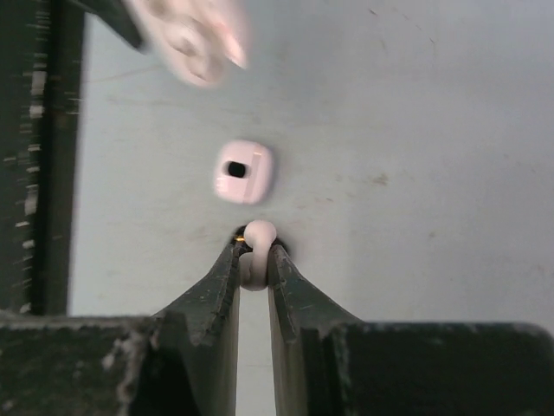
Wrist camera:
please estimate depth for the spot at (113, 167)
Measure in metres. The depth is 0.310 metres.
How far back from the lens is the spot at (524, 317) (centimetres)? About 37.4 centimetres from the camera.
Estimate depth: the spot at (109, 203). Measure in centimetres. Somewhere near 31.0 centimetres.
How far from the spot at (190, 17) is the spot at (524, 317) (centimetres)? Around 39.8 centimetres.
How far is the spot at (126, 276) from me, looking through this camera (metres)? It's roughly 0.314 metres from the lens.
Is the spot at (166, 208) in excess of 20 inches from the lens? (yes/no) no
